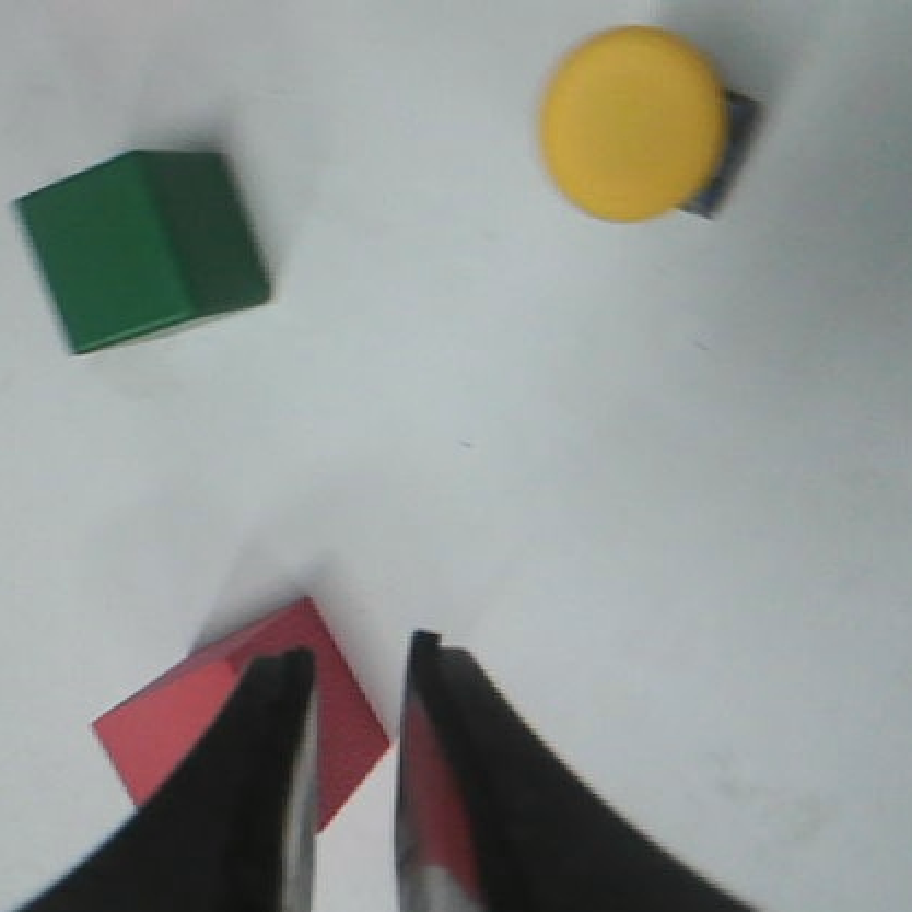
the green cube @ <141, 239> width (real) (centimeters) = 6.1
